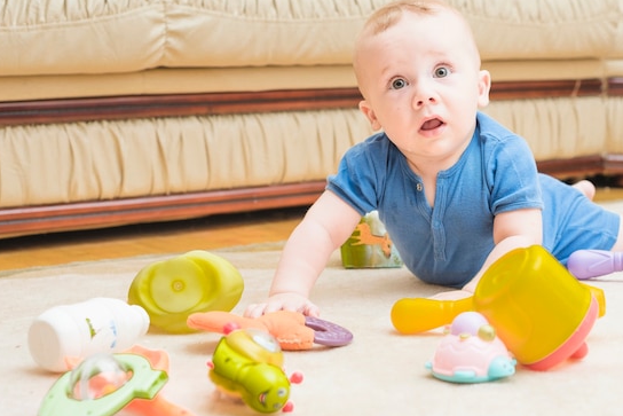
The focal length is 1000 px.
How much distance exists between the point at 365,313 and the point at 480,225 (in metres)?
0.19

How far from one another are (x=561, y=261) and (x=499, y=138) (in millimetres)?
232

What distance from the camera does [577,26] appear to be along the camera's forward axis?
2.20 m

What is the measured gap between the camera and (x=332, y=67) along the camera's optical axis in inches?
76.5

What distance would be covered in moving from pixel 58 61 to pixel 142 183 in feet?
0.87

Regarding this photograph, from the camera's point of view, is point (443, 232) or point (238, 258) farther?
point (238, 258)

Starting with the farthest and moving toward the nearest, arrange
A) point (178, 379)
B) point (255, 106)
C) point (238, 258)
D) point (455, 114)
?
point (255, 106) > point (238, 258) > point (455, 114) > point (178, 379)

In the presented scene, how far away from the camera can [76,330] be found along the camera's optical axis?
878 mm

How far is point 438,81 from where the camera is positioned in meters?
1.14

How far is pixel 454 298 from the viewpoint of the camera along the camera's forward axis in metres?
1.07

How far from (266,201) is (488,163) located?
76cm

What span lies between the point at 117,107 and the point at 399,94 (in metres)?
0.73

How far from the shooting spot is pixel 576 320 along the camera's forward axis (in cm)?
87

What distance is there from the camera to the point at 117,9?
1651 mm

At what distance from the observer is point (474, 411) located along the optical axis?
79 cm

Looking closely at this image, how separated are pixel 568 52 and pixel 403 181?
112cm

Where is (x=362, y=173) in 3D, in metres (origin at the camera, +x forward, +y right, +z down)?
(1.26, 0.06, -0.04)

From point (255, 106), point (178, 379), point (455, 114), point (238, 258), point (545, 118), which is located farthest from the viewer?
point (545, 118)

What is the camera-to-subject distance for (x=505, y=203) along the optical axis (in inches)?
46.9

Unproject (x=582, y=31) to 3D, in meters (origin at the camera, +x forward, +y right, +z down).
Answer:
(2.21, 0.60, -0.39)

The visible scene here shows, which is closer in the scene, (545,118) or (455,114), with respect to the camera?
(455,114)

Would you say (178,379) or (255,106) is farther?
(255,106)

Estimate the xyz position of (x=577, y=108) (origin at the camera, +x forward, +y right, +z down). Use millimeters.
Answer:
(2292, 610, -228)
